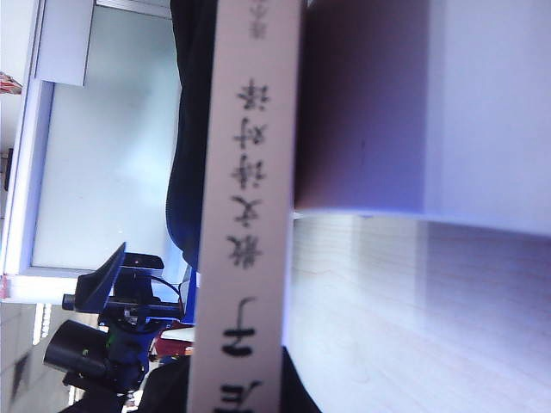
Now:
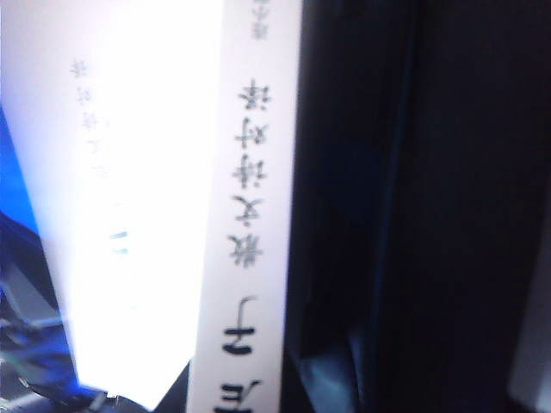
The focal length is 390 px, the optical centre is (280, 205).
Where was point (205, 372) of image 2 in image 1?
moved
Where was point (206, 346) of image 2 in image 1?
moved
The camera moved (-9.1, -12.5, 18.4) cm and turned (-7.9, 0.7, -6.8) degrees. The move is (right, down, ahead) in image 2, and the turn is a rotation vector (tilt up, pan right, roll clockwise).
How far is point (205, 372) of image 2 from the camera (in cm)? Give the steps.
In image 1: it moved, so can't triangulate
Depth ≈ 7.5 cm
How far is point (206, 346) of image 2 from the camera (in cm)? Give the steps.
In image 1: it moved, so can't triangulate
Depth ≈ 7.5 cm
